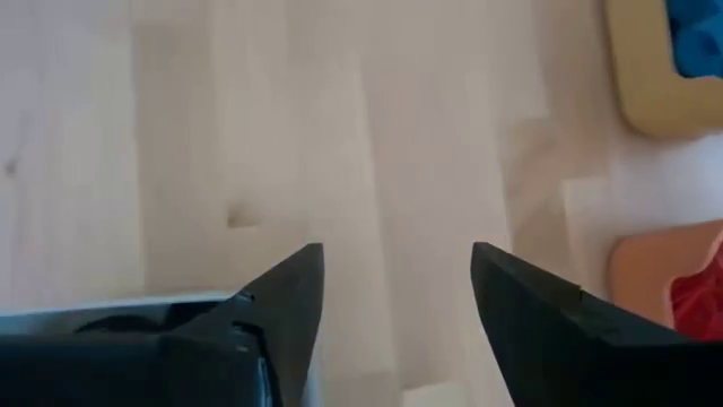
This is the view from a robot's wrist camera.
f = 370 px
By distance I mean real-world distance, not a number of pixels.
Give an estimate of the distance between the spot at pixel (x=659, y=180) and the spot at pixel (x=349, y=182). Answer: ~24.8 cm.
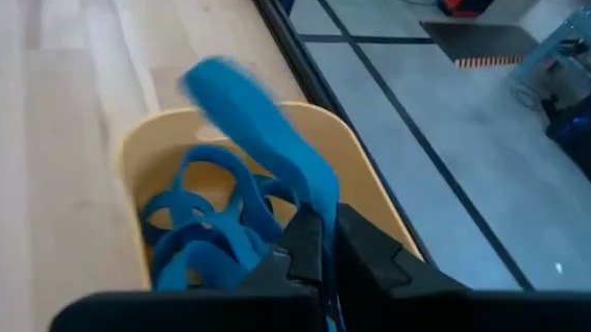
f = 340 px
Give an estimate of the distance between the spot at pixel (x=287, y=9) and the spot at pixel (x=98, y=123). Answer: ~29.1 cm.
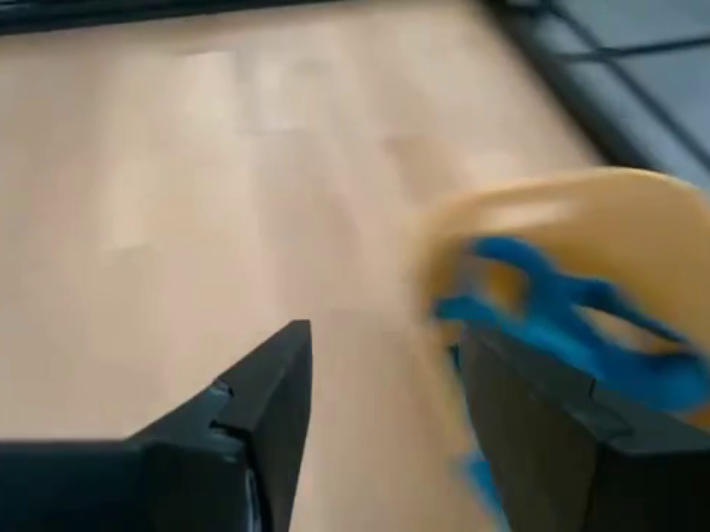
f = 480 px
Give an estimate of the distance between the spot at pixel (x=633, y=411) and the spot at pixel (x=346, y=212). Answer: ~25.1 cm.
